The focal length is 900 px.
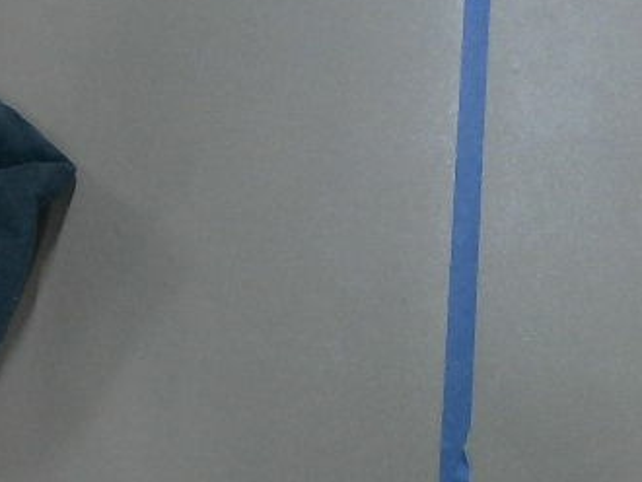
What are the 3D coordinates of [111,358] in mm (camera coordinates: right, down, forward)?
(-75, 42, 320)

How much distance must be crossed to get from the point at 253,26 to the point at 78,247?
4.37 inches

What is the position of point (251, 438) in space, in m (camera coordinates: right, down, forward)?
(-0.024, 0.068, 0.306)

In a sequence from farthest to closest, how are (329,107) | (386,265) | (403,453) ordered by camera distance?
(329,107) > (386,265) > (403,453)

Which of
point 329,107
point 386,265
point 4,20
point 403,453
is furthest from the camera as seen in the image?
point 4,20

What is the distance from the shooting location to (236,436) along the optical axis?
307 millimetres

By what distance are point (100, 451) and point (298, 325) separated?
81 mm

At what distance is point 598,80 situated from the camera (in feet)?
1.13

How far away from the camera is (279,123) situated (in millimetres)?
347

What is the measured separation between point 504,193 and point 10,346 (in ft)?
0.62

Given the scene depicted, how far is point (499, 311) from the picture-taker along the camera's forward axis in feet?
1.04

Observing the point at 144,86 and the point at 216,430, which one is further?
the point at 144,86

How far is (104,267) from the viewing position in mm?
333

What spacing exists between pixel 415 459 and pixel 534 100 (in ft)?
0.47

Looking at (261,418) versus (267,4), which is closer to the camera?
(261,418)

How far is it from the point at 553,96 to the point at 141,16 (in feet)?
0.54

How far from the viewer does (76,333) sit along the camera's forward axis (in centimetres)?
32.5

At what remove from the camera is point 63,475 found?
30.7 centimetres

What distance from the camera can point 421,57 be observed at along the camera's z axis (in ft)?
1.16

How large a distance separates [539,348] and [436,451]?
2.02 inches

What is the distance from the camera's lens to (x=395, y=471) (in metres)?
0.30

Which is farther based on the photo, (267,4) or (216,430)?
(267,4)

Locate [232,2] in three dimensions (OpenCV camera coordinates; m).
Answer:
(-0.035, -0.095, 0.366)
